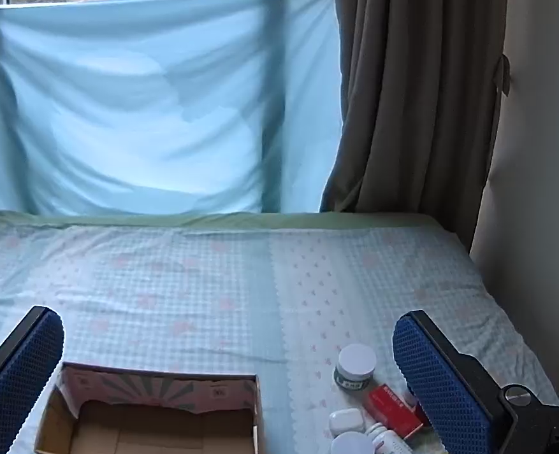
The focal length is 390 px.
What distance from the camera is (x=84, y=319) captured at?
0.732 metres

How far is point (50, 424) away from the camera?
44.9cm

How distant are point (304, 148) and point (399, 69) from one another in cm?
43.8

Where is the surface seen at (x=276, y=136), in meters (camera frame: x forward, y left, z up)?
(1.230, 0.006, 0.287)

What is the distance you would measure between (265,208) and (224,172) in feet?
0.648

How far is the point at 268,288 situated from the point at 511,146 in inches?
30.37

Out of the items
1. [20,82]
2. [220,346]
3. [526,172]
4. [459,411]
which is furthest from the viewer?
[20,82]

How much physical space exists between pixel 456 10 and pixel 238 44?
2.067ft

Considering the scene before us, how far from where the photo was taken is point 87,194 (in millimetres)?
1285

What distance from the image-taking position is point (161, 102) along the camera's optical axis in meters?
1.120

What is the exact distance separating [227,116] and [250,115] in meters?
0.071

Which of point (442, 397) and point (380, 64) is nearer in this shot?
point (442, 397)

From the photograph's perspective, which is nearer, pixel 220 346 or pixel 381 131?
pixel 220 346

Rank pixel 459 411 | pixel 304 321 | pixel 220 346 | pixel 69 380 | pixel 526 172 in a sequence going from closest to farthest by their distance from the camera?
pixel 459 411 < pixel 69 380 < pixel 220 346 < pixel 304 321 < pixel 526 172

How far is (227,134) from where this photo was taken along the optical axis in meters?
1.205

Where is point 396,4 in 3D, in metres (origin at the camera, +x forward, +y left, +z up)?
(0.806, -0.296, 0.522)

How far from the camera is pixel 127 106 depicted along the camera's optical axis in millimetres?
1114

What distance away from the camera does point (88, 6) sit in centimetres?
93.6

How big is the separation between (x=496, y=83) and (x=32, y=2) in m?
1.414

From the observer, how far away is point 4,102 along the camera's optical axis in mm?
1055

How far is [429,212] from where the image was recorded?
1.202m

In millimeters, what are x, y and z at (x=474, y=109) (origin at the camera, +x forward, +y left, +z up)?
(979, -560, 316)

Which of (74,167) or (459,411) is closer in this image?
(459,411)
